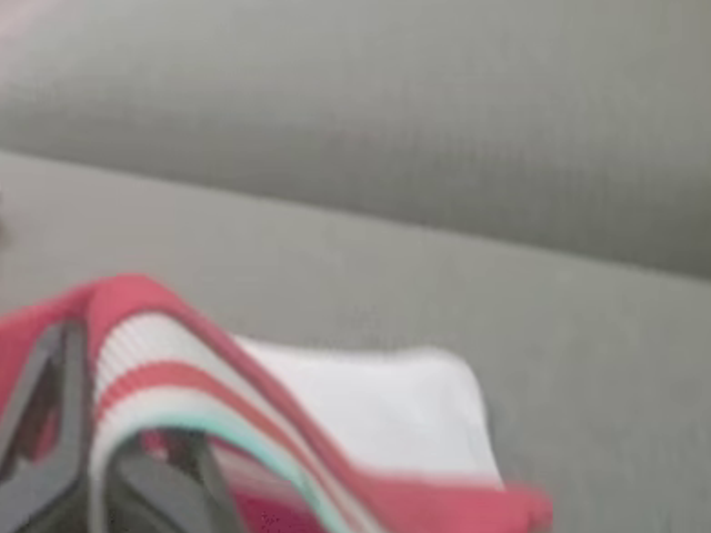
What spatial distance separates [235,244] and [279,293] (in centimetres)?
4.4

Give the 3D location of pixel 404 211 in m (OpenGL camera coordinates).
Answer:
(0.028, 0.034, -0.598)

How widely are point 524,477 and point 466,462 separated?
0.074ft

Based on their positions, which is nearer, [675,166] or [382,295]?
[382,295]

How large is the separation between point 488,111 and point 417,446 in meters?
0.348

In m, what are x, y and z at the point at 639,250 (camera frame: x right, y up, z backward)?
(0.158, 0.009, -0.589)

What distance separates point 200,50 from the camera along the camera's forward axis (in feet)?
2.110

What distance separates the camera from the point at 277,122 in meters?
0.605

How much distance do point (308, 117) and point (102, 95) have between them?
14.7 centimetres

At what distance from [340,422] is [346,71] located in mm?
373

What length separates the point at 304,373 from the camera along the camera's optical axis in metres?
0.325

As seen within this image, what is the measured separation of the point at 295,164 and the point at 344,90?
0.198 feet

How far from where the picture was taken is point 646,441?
1.098 ft

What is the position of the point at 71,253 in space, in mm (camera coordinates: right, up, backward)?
(-125, 6, -389)

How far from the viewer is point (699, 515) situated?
310mm

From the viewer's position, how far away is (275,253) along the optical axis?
1.347 ft

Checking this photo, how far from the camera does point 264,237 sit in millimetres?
422

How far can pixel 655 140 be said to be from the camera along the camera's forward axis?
23.86 inches

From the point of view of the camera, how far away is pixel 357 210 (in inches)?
23.76
